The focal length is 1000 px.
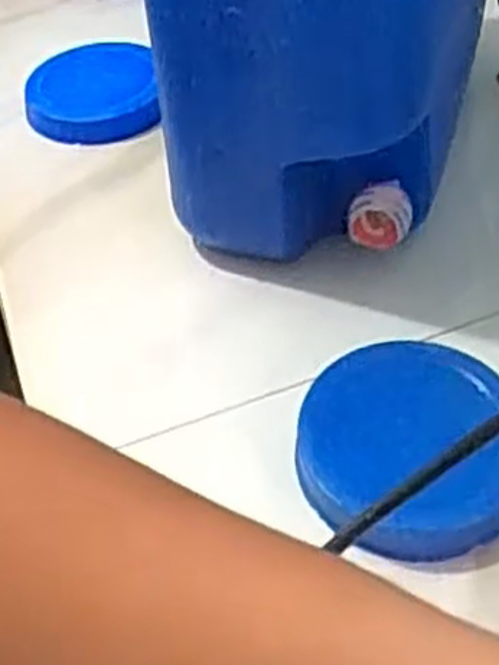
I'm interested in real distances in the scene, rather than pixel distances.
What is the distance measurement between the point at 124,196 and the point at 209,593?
1.441 feet

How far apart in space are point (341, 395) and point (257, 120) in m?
0.166

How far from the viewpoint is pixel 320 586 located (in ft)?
0.972

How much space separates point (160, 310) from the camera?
642mm

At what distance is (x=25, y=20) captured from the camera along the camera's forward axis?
0.881 meters

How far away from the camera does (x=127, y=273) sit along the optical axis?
0.669 m

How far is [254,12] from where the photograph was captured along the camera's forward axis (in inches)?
20.36

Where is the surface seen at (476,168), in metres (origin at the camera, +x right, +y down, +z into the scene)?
(0.182, -0.132, 0.788)

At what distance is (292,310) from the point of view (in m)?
0.629

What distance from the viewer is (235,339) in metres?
0.625

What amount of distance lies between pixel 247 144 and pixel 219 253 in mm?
87

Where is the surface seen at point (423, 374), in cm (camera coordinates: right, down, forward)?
(9.5, 2.1, 55.6)

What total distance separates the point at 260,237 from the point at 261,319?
0.055m

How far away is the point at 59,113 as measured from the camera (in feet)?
2.476

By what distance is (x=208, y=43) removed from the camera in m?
0.555

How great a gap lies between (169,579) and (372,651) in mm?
59

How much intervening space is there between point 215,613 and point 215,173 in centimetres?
38.5

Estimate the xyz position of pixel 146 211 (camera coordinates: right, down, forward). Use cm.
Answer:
(-7.1, -8.4, 68.0)
